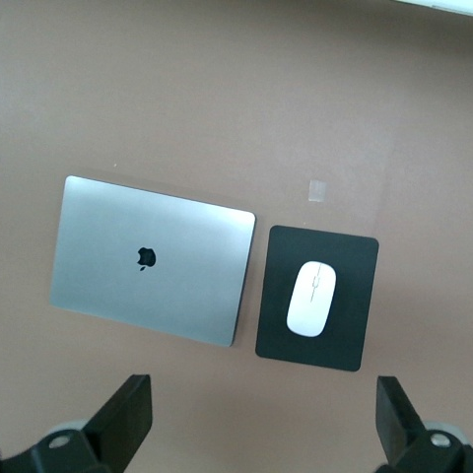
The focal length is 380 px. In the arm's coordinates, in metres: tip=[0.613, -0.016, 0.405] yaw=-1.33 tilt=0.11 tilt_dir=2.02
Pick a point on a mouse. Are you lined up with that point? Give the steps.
Mouse: pixel (312, 293)
Where the gripper would land: (310, 251)
Error right in the image ≈ 0.003 m
Error up in the image ≈ -0.059 m
Image right, in the arm's axes = (cos(yaw), sin(yaw)) = (cos(-1.33), sin(-1.33)) = (0.238, -0.971)
Image up, in the arm's axes = (-sin(yaw), cos(yaw)) = (0.971, 0.238)
Move = error right · image right + error up · image up = 0.003 · (0.238, -0.971) + (-0.059) · (0.971, 0.238) = (-0.057, -0.017) m
Target = tip + move = (0.613, -0.016) + (-0.057, -0.017) = (0.556, -0.033) m
Distance to move = √((-0.057)² + (-0.017)²) = 0.059 m
Lined up (within 0.02 m)? 0.059 ≥ 0.02, so no
